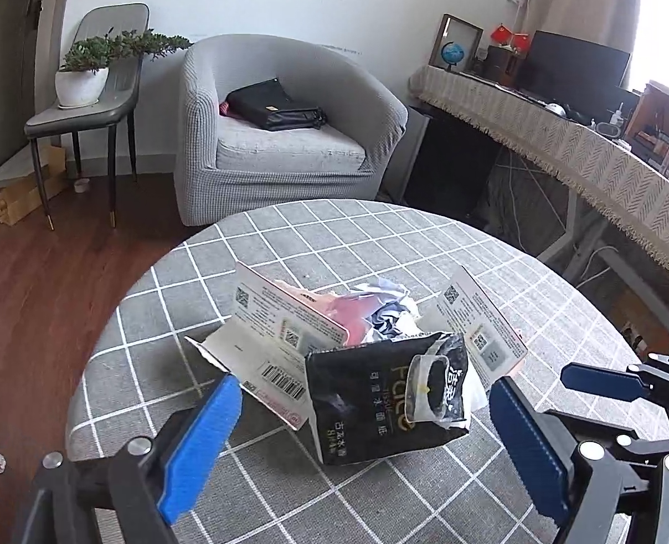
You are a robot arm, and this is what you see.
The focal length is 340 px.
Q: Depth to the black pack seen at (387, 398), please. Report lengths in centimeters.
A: 13.8
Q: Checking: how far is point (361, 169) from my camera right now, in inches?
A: 43.2
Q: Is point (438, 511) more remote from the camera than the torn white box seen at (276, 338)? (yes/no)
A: no
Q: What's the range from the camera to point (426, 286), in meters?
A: 0.279
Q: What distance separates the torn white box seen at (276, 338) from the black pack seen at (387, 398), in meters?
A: 0.072
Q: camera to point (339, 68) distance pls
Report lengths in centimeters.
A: 114.1
